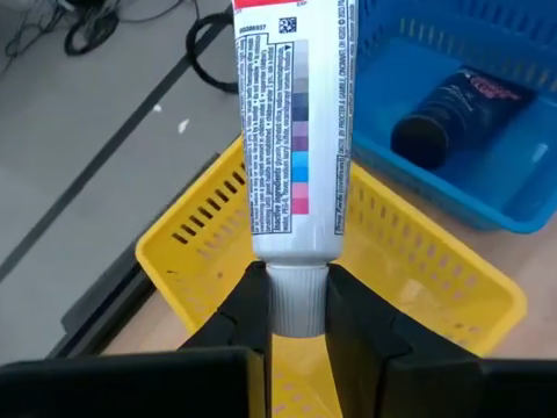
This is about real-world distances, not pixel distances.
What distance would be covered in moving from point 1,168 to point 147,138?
0.782 m

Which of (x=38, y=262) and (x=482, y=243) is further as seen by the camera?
(x=38, y=262)

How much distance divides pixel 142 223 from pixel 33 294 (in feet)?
1.663

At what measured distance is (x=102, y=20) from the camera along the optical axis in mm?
1769

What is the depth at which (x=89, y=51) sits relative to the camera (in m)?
1.728

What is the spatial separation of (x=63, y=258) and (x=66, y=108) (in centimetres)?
70.9

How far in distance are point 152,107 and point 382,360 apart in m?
1.560

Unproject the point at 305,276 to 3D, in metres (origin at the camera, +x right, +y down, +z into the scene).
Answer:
(0.007, 0.017, 0.094)

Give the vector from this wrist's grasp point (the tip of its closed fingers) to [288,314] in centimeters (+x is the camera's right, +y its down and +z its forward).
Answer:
(-0.3, 0.6, -1.5)

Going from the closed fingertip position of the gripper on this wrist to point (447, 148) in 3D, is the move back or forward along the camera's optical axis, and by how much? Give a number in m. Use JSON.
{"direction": "forward", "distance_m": 0.062}

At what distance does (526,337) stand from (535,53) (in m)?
0.148

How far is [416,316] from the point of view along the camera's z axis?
0.642 ft

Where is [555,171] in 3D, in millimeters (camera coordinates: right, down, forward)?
(131, -18, 182)

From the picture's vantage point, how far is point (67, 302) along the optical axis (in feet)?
4.184

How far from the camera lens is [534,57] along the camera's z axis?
20.8cm

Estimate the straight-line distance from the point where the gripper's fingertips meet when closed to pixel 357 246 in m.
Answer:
0.118

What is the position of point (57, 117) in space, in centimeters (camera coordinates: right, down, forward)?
(-98.8, -40.7, 163.1)

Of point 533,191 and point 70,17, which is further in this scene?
point 70,17

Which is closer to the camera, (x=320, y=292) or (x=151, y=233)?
(x=320, y=292)

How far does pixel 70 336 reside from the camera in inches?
9.34

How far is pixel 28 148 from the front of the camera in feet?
5.325

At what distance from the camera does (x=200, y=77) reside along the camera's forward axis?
134.4 centimetres

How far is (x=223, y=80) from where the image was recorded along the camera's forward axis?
4.523 feet

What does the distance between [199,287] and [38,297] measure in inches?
55.27

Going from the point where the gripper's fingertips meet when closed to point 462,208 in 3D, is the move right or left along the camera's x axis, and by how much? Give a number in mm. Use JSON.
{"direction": "right", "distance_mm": 76}

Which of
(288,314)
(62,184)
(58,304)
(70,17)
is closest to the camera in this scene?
(288,314)

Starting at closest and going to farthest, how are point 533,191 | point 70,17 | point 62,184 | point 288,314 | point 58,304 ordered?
point 288,314, point 533,191, point 58,304, point 62,184, point 70,17
